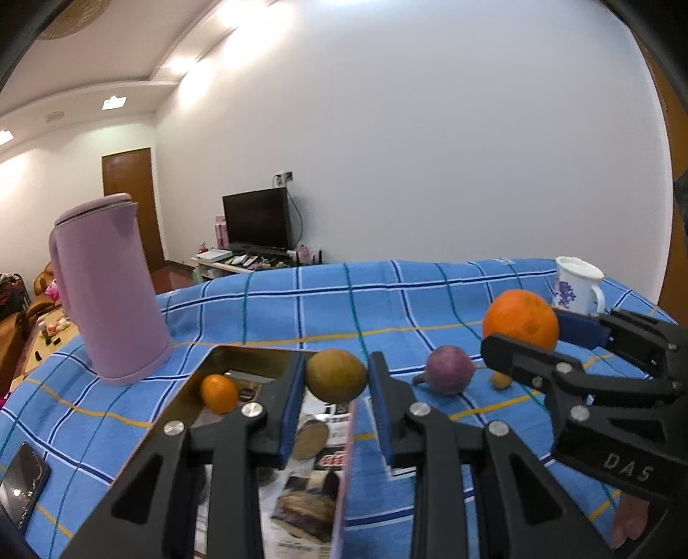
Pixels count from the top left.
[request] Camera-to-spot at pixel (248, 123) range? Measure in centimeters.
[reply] Around 178.2 cm
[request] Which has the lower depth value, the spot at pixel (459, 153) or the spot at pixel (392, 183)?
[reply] The spot at pixel (459, 153)
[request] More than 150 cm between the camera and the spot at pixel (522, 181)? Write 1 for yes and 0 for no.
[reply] 0
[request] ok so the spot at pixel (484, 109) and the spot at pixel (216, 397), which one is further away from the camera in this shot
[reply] The spot at pixel (484, 109)
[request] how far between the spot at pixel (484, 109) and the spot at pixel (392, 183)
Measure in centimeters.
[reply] Around 68.7 cm
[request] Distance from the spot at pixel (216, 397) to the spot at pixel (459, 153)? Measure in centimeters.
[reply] Around 139.6 cm
